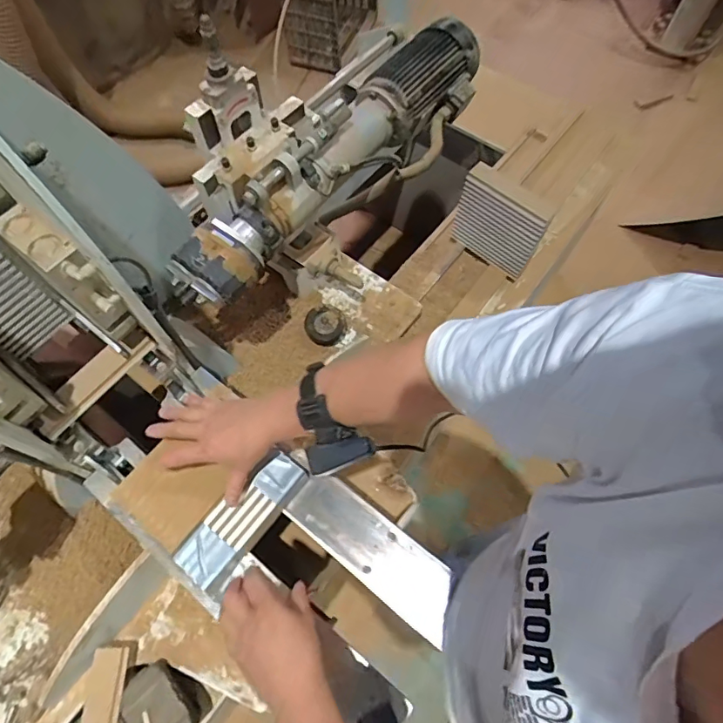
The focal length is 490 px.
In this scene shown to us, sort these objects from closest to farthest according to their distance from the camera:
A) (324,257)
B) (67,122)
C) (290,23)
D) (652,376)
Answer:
(652,376), (67,122), (324,257), (290,23)

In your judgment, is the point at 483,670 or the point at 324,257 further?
the point at 324,257

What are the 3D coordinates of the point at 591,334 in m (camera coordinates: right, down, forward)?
(0.135, -0.016, 0.284)

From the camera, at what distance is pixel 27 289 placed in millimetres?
610

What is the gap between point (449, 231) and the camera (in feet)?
3.452

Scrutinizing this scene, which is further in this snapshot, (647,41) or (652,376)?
(647,41)

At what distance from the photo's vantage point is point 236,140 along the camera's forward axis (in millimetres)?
759

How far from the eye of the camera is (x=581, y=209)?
3.791ft

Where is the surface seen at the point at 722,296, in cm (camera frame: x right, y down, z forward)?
(17.8, -3.2, 24.0)

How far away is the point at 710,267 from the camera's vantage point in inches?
71.32

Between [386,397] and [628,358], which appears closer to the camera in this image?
[628,358]

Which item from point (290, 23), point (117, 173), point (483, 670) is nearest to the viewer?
point (483, 670)

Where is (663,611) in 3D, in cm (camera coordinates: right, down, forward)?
(14.1, 11.7, 22.8)

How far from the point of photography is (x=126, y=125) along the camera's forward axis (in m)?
2.017

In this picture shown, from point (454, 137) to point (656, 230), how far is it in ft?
2.978

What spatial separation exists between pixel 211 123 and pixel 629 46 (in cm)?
226.2

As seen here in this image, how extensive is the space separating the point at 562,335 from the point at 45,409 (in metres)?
0.599

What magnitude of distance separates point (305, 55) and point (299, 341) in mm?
1780

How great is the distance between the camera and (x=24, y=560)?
0.794 metres

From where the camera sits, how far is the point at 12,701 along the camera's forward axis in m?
0.688

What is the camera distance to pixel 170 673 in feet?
2.313

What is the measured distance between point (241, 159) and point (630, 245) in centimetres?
152.2

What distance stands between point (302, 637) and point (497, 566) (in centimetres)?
20.0
